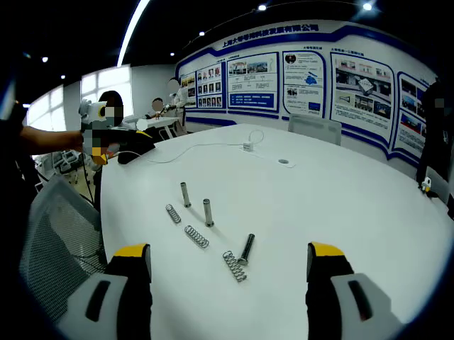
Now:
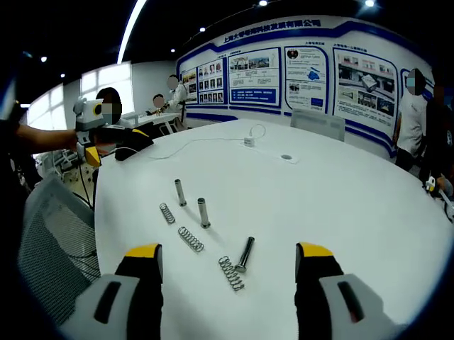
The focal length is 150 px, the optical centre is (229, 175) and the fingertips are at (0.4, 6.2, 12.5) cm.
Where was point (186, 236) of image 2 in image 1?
[192, 234]
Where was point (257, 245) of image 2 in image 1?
[257, 241]
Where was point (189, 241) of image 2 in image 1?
[195, 238]
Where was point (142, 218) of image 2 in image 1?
[148, 218]
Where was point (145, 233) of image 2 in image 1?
[151, 232]
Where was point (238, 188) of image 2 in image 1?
[239, 190]
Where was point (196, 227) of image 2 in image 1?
[200, 226]
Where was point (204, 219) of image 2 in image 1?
[209, 218]
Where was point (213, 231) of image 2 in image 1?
[216, 230]
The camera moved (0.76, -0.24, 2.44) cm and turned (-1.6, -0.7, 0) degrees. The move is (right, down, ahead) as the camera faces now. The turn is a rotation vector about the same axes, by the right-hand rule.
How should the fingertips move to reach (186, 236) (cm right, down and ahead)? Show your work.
In image 1: (192, 234)
Lens distortion: small
Without the rotation = (192, 234) rotated by (1.6, 0.7, 0) degrees = (194, 229)
Shift in x = 194 - 186 = 8 px, too small to triangulate
Estimated depth ~ 22.1 cm
Right of the camera ~ -6.9 cm
Down from the camera ~ 9.9 cm
From the fingertips = (right, down, depth) - fingertips = (-6.9, 9.9, 22.1) - (0.4, 6.2, 12.5) = (-7.3, 3.7, 9.6) cm
If I closed now, would that point be between the fingertips? no
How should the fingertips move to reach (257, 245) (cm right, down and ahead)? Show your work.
In image 1: (257, 241)
Lens distortion: small
Without the rotation = (257, 241) rotated by (1.6, 0.7, 0) degrees = (259, 236)
Shift in y = 236 - 245 = -9 px, too small to triangulate
Estimated depth ~ 21.0 cm
Right of the camera ~ 4.3 cm
Down from the camera ~ 10.8 cm
From the fingertips = (right, down, depth) - fingertips = (4.3, 10.8, 21.0) - (0.4, 6.2, 12.5) = (3.9, 4.6, 8.5) cm
If I closed now, would that point be between the fingertips? no
